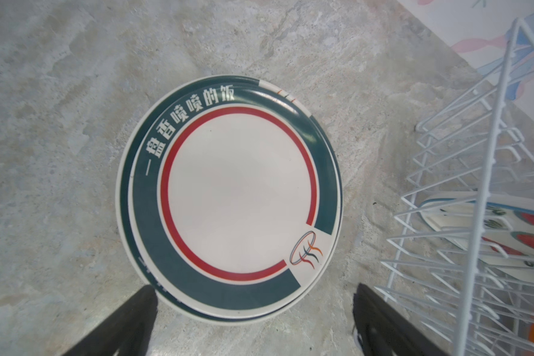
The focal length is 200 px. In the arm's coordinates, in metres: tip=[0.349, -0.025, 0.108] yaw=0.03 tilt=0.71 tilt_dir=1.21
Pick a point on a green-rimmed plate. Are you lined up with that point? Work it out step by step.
Green-rimmed plate: at (228, 194)
Spot straight below the gripper: (223, 262)
Offset right in the image ≈ 0.004 m
Offset up in the image ≈ 0.055 m
Image right, in the arm's axes = (cos(yaw), sin(yaw)) = (cos(0.03), sin(0.03)) = (1.000, 0.030)
Image up, in the arm's axes = (-sin(yaw), cos(yaw)) = (-0.030, 1.000)
Move = offset right * image right + offset up * image up = 0.004 * (1.000, 0.030) + 0.055 * (-0.030, 1.000) = (0.002, 0.055) m
Target = tip + move = (0.349, -0.025) + (0.002, 0.055) = (0.351, 0.030) m
Length of the move = sqrt(0.002^2 + 0.055^2) = 0.055 m
Lined up (within 0.02 m)? 0.055 >= 0.02, so no
